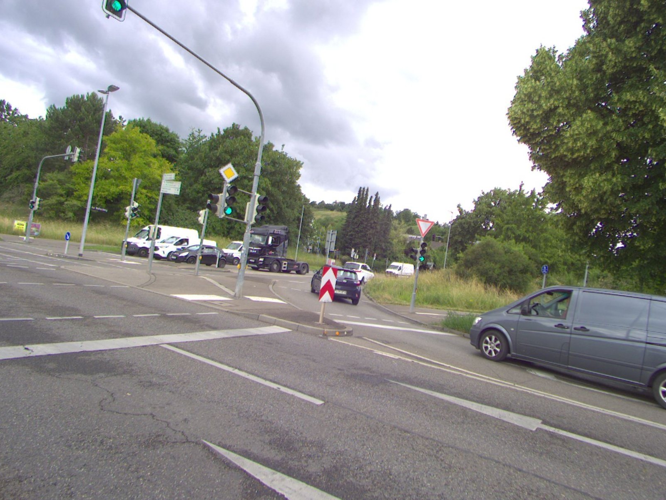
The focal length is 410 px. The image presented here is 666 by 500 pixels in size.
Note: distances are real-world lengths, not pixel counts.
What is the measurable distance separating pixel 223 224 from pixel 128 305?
48507mm

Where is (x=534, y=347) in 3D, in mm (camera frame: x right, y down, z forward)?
(4069, 1889, 8041)

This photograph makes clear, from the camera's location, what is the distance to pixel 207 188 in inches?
2241

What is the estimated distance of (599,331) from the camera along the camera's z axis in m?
7.27

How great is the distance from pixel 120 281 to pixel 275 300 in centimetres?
475

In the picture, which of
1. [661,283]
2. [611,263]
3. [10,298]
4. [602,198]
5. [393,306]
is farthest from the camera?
[393,306]

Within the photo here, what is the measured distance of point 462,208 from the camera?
44.2 meters

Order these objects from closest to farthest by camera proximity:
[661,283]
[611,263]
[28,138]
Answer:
[661,283], [611,263], [28,138]

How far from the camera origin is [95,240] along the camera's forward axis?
124 feet

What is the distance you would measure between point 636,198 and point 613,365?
4.67 meters

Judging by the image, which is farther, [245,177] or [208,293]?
[245,177]

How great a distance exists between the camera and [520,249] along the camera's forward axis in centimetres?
2704

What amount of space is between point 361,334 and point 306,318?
129 cm

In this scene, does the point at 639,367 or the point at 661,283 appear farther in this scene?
the point at 661,283

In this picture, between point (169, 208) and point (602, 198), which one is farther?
point (169, 208)

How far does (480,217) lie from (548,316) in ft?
124

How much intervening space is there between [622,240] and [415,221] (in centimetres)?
767

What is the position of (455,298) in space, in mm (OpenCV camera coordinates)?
(6774, 2573, 22297)

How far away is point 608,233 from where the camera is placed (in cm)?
1159

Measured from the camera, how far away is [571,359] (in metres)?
7.52

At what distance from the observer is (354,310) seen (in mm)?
15344

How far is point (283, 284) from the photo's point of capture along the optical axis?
2166 cm

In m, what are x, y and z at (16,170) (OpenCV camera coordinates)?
(-39.19, -9.43, 53.25)
